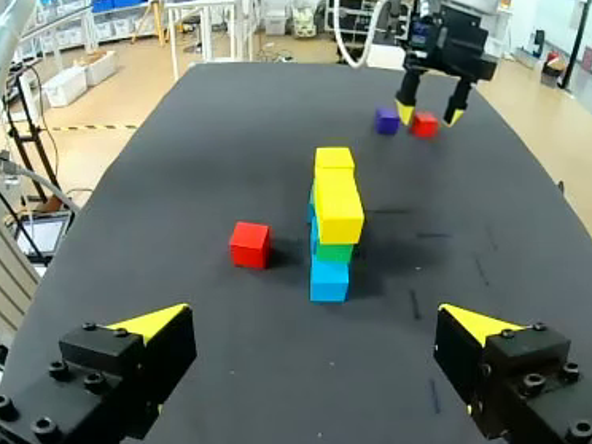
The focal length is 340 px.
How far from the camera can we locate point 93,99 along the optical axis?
2389mm

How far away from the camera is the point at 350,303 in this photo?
29.1 centimetres

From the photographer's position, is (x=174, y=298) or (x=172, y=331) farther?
(x=174, y=298)

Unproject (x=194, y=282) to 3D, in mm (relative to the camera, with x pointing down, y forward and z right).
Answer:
(57, 303, -95)

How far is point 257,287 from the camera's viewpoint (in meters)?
0.302

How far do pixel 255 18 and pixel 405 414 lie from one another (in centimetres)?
394.8

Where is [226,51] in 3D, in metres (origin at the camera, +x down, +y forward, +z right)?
(-1.704, 3.055, -0.736)

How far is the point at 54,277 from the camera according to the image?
29.2 centimetres

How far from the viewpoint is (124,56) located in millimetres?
3194

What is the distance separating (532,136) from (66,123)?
12.151 feet

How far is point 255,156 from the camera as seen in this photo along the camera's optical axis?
44.8cm

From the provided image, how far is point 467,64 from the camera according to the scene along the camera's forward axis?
361 mm

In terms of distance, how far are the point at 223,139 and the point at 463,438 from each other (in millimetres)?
467

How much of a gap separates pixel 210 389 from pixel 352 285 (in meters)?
0.156

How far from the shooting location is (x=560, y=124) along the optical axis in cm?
234.1

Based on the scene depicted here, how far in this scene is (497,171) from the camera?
43.8 cm

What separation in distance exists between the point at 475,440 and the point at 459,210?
26.9 cm

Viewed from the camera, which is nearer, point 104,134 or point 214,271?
point 214,271

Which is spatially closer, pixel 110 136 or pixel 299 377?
pixel 299 377

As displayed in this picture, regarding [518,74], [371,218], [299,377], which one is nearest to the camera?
[299,377]

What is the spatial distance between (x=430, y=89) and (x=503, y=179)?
1.019ft

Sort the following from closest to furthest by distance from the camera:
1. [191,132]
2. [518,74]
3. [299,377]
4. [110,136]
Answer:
[299,377] → [191,132] → [110,136] → [518,74]

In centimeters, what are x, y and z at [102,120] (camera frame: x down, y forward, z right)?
(-71.1, 211.4, -144.9)
